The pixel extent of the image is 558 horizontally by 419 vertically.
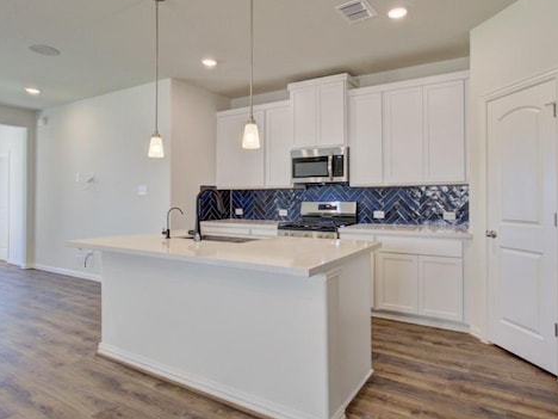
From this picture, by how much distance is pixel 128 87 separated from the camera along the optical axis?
15.9ft

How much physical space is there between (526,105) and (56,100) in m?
6.09

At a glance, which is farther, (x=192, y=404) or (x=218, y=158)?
(x=218, y=158)

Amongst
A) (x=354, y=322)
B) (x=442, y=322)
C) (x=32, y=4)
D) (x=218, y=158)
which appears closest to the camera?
(x=354, y=322)

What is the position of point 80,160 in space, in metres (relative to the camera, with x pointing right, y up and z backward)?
(-2.96, 0.75, -5.53)

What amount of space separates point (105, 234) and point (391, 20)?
4579mm

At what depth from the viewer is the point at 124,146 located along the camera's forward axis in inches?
194

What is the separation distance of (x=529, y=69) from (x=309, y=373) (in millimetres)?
2528

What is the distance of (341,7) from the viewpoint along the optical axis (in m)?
2.64

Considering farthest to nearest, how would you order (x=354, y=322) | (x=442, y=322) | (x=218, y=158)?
(x=218, y=158) → (x=442, y=322) → (x=354, y=322)

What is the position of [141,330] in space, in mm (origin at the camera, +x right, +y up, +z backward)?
(-969, -851, -2641)

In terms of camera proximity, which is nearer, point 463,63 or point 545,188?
point 545,188

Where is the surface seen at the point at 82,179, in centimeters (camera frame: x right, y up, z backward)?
(-290, 46, -549)

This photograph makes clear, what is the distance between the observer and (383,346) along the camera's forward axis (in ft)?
9.52

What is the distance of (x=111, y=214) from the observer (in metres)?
5.13

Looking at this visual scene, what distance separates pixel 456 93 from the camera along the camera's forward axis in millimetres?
3272

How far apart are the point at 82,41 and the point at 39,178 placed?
12.1ft

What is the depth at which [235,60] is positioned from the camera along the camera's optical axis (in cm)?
377

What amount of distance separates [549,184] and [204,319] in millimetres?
2434

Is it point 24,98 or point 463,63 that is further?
point 24,98

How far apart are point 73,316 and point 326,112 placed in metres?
3.44

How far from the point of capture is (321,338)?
5.94 ft

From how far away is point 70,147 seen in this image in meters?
5.68
